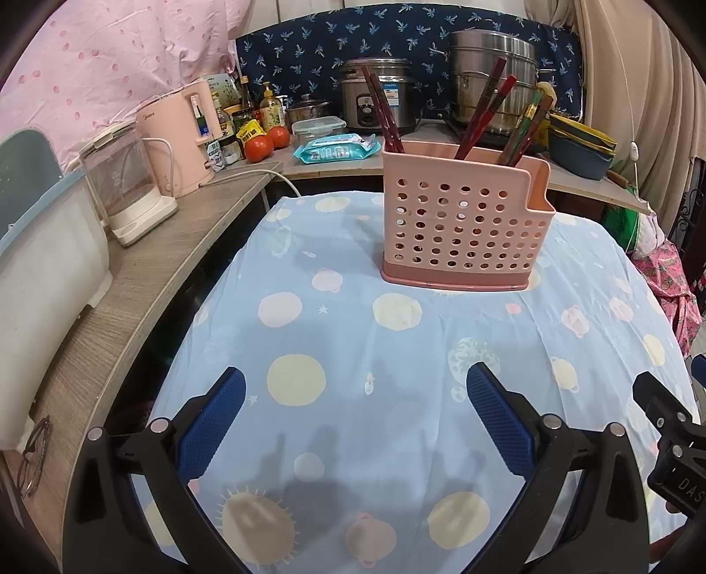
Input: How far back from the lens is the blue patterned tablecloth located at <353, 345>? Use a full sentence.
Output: As far as I can tell, the blue patterned tablecloth located at <353, 345> is 0.245 meters from the camera.
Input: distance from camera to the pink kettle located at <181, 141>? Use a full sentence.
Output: The range from the camera to the pink kettle located at <181, 141> is 0.431 meters.
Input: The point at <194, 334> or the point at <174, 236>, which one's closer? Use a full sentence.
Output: The nearer to the camera, of the point at <174, 236> and the point at <194, 334>, is the point at <194, 334>.
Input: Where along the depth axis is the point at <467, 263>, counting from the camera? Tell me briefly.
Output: The point at <467, 263> sits 0.274 meters from the camera.
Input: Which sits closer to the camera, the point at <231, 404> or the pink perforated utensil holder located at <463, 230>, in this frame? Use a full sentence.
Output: Comparing the point at <231, 404> with the pink perforated utensil holder located at <463, 230>, the nearer to the camera is the point at <231, 404>.
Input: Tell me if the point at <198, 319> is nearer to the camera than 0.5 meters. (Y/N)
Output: Y.
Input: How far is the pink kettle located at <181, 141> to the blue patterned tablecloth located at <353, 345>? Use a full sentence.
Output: The segment joining the pink kettle located at <181, 141> and the blue patterned tablecloth located at <353, 345> has a length of 0.546 meters.
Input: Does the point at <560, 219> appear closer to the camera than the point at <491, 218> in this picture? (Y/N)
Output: N.
